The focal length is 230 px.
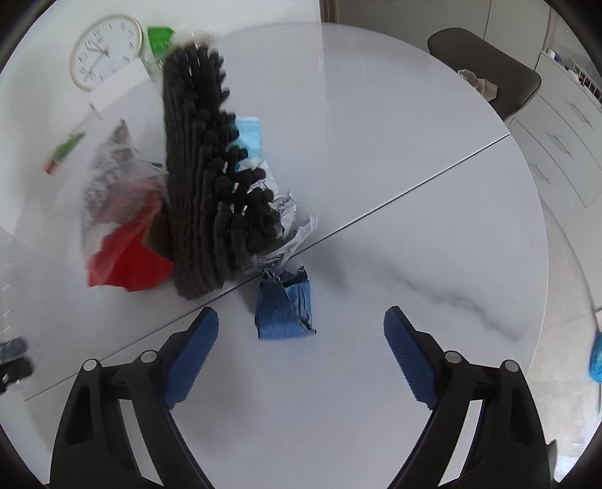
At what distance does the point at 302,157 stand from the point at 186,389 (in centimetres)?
19.3

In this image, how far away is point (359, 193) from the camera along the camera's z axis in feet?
0.58

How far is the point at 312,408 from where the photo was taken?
119 millimetres

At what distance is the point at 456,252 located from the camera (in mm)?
150

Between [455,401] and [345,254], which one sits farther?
[345,254]

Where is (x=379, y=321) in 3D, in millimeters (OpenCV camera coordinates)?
(51, 47, 138)

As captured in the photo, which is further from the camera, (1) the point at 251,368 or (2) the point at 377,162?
(2) the point at 377,162

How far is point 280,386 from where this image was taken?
12.7 centimetres

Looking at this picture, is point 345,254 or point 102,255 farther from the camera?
point 345,254

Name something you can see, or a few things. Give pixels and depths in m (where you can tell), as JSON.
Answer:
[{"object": "table", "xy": [414, 151], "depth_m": 0.194}, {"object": "black basket", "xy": [203, 181]}, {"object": "grey chair", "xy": [485, 72]}, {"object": "red bag", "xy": [124, 260]}, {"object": "wall clock", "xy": [107, 51]}, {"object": "crumpled blue wrapper", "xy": [286, 309], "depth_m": 0.119}]

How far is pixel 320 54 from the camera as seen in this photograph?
315 mm

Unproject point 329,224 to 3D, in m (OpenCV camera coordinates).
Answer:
(0.021, -0.017, 0.169)

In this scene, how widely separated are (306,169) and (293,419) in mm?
191

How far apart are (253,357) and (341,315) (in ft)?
0.21

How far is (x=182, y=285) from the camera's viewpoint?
132 mm

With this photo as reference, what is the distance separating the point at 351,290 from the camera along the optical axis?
0.485 ft

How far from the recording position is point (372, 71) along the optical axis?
0.899ft

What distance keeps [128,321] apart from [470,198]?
1.053 ft
